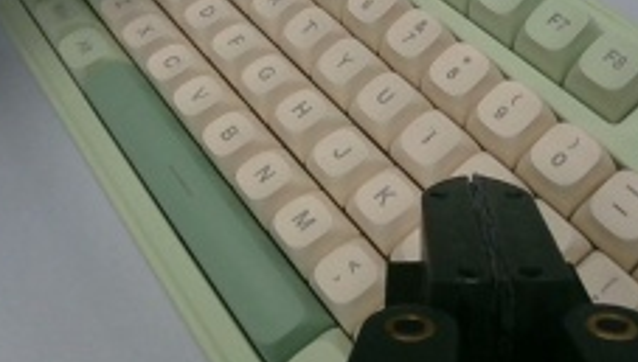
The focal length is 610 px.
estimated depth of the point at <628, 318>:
6.4 centimeters.
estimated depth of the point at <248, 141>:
17.3 centimeters.
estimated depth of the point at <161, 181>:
17.8 centimeters.
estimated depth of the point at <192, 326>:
15.8 centimeters.
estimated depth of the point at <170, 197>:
17.4 centimeters.
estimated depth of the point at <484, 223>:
8.9 centimeters.
